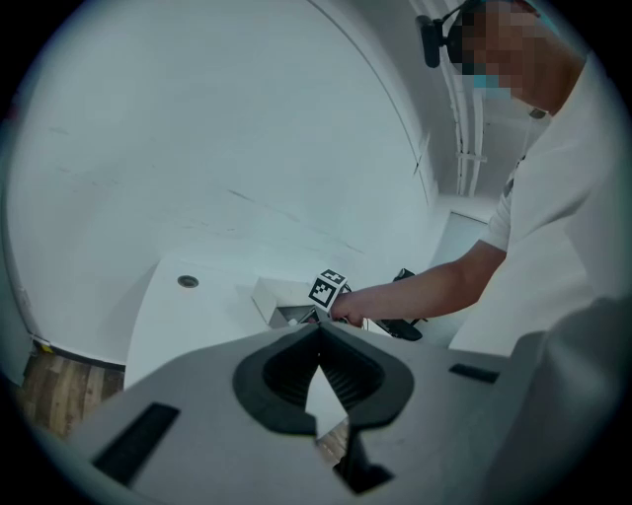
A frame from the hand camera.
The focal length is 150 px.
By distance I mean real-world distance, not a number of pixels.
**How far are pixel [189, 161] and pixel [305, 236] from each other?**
It's about 54.7 cm.

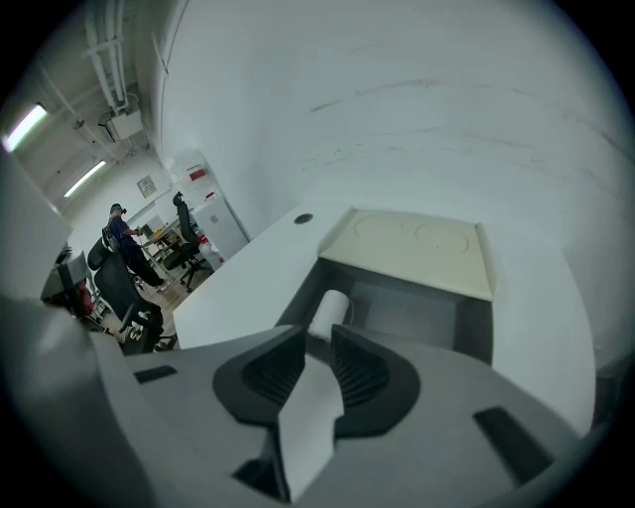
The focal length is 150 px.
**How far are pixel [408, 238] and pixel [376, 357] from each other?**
It's about 18.5 cm.

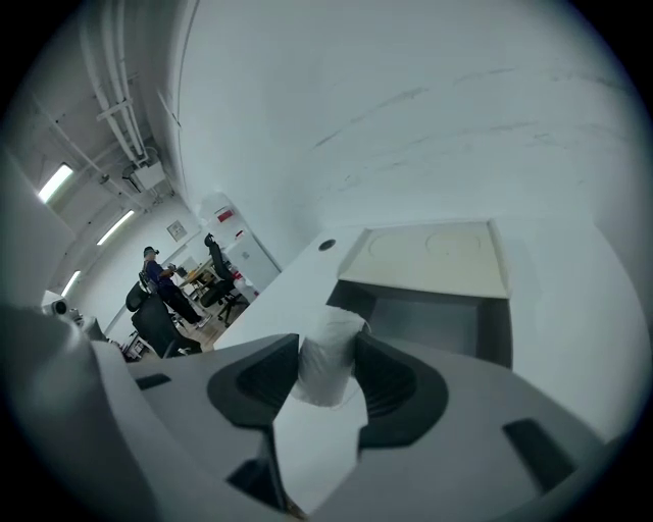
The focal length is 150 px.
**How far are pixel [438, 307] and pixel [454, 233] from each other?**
It's about 11.3 cm.

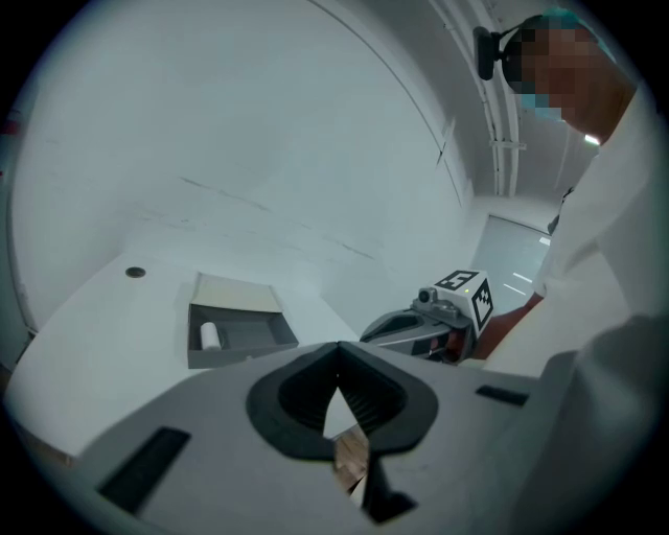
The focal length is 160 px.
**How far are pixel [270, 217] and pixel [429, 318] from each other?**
It's about 57.5 cm.

